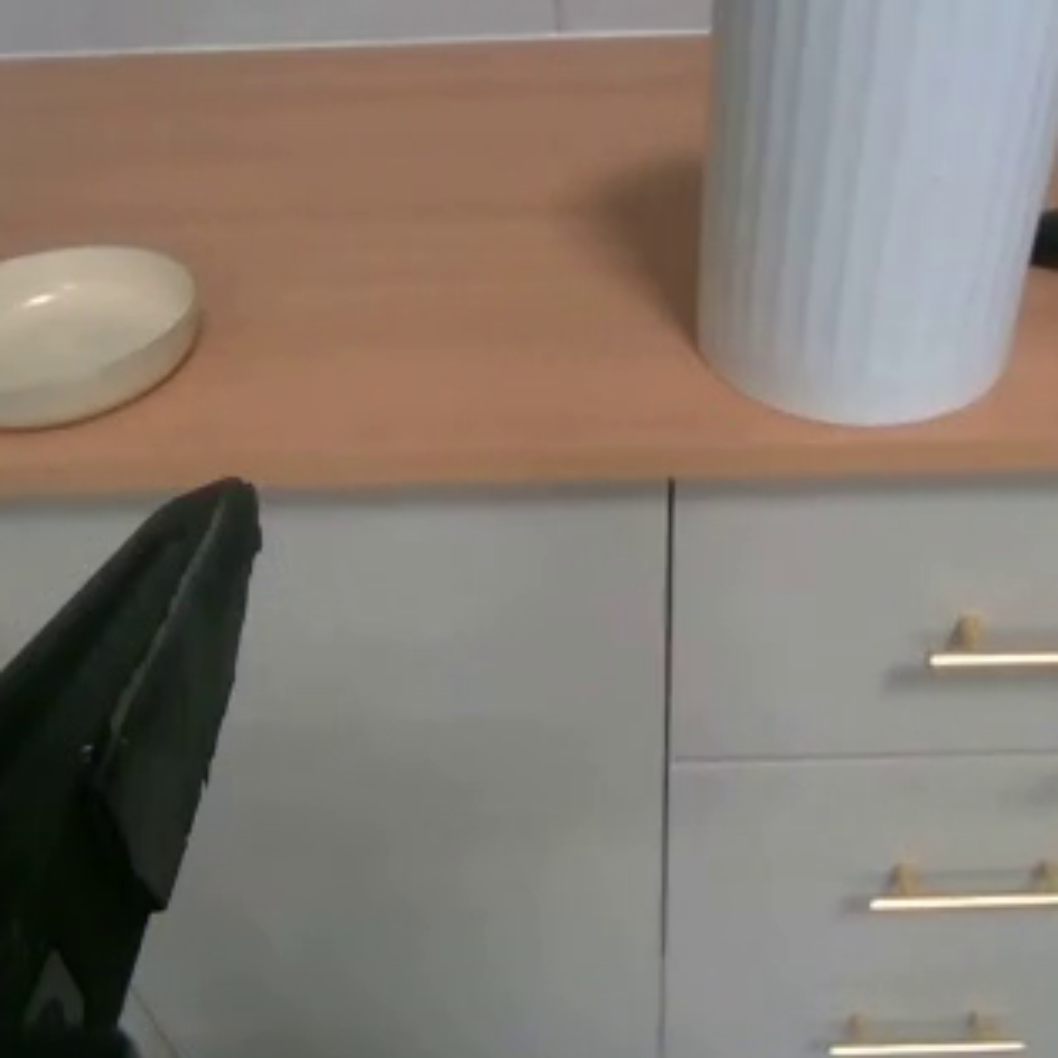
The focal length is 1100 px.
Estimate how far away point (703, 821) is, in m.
0.661
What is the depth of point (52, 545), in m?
0.496
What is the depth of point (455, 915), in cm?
74.7
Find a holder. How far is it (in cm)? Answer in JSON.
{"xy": [888, 162], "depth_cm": 38.2}
